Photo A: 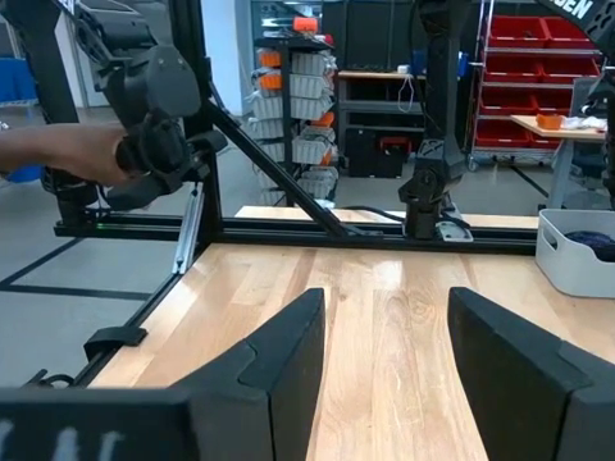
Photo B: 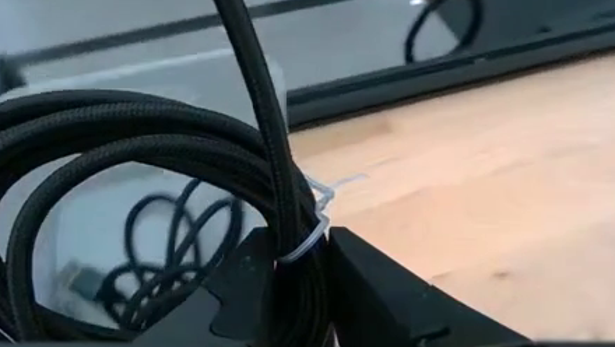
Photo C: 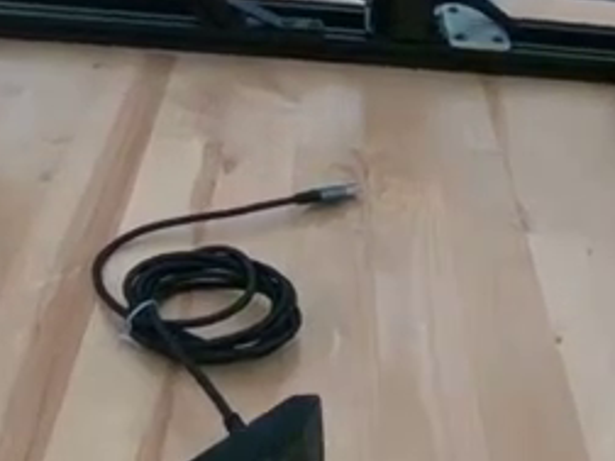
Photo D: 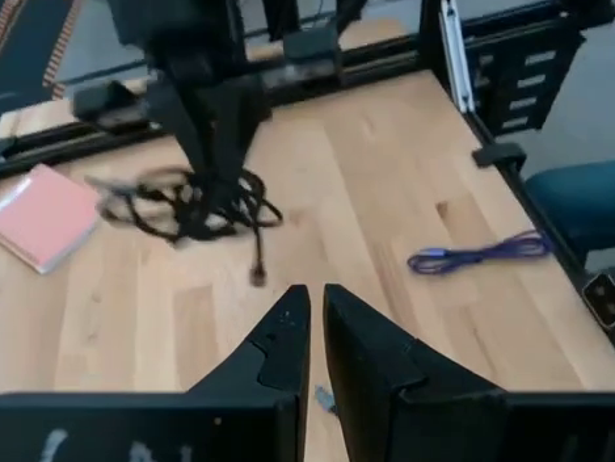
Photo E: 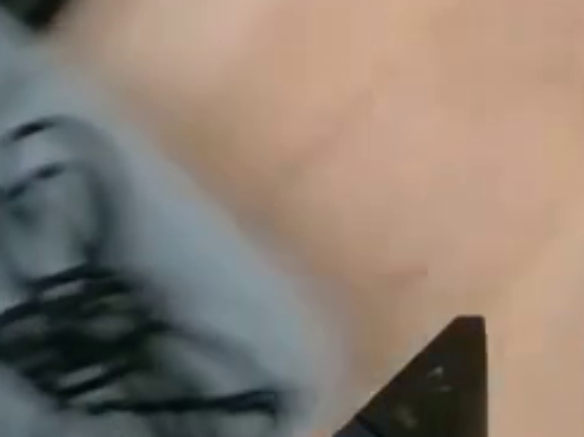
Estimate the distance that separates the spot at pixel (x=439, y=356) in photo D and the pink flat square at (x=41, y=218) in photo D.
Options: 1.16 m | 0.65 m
0.65 m
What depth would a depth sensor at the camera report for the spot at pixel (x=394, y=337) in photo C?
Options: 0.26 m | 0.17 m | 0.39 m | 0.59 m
0.39 m
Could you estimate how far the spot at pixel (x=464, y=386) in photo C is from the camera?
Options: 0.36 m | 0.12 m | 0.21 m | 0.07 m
0.36 m
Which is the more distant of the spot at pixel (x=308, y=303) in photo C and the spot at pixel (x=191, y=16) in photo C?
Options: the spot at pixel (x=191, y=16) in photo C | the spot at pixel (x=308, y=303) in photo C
the spot at pixel (x=191, y=16) in photo C
